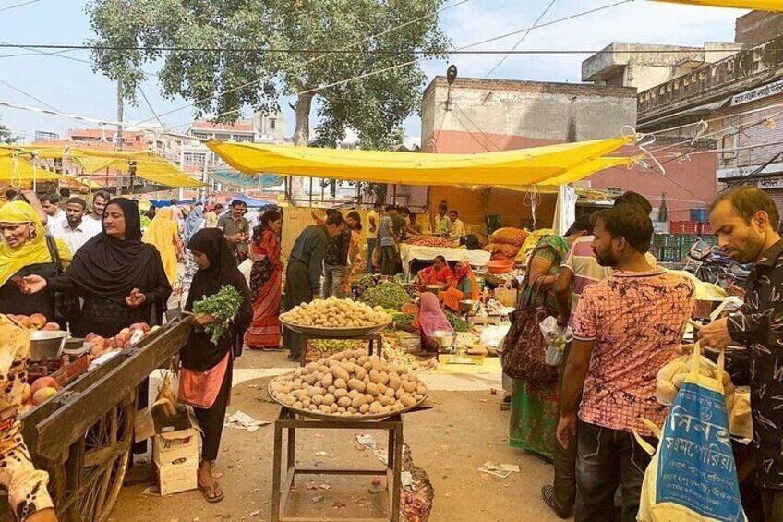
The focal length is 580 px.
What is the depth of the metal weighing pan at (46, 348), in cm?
303.5
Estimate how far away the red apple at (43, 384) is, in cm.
266.2
